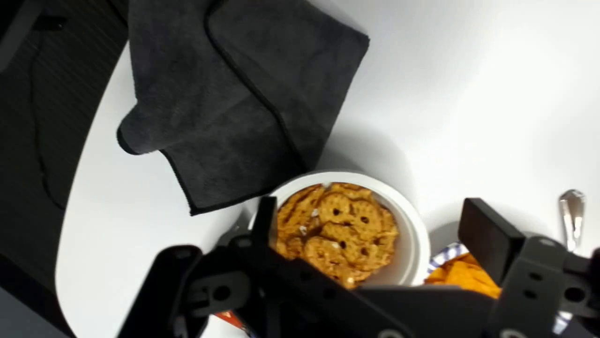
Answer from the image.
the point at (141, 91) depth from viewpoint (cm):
27.6
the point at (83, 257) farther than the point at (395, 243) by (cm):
8.5
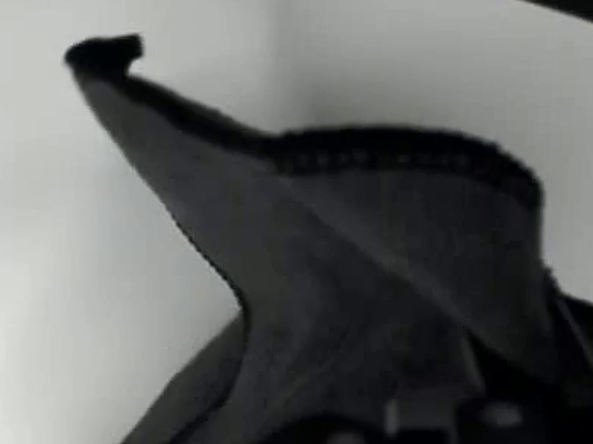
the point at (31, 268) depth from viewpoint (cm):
37.5
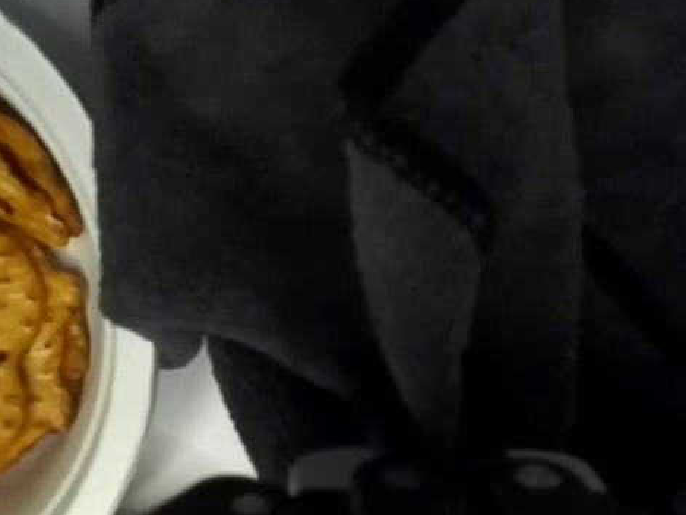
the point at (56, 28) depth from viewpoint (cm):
26.0
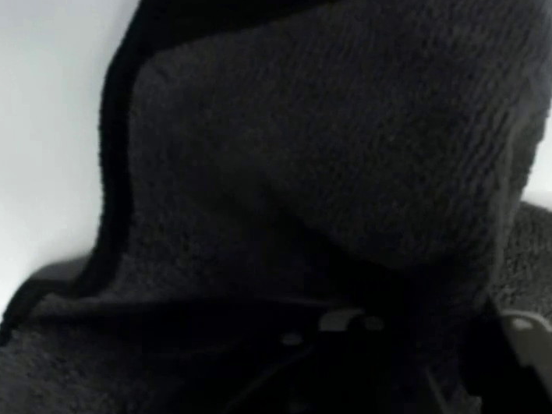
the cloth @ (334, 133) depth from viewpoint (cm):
13.6
